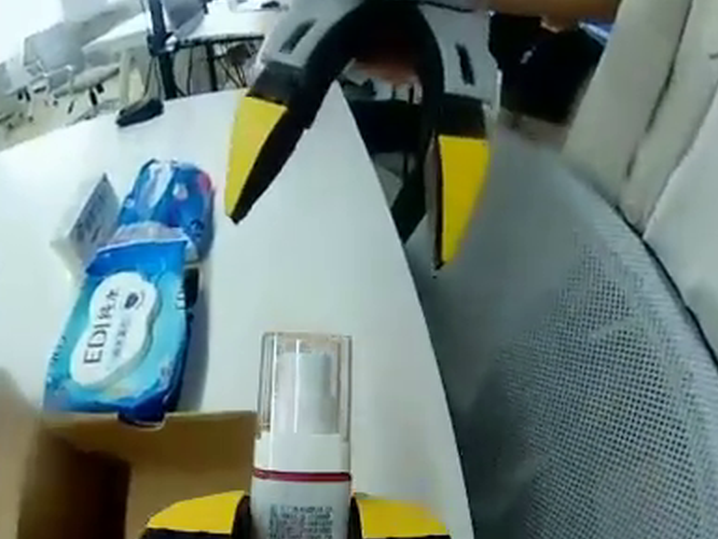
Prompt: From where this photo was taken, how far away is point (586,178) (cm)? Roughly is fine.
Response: 26 cm.

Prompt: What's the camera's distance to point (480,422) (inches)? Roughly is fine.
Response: 12 in.

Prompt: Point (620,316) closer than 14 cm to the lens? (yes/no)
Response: No.

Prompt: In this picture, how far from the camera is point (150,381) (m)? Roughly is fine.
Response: 0.24 m.

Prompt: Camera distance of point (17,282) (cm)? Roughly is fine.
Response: 34 cm.

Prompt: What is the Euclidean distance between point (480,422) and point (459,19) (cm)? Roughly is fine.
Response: 29 cm.

